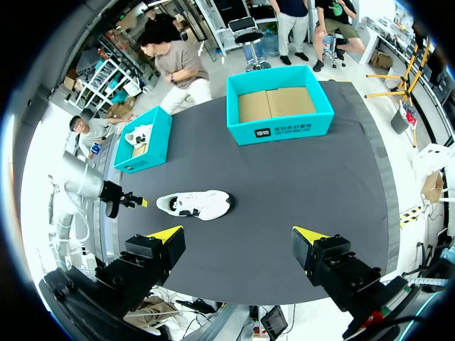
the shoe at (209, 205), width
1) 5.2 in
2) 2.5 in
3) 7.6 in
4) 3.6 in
4
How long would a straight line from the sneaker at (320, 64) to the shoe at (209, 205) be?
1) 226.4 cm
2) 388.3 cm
1
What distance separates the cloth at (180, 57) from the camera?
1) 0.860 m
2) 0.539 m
1
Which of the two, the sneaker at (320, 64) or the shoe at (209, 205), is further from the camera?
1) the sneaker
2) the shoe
1
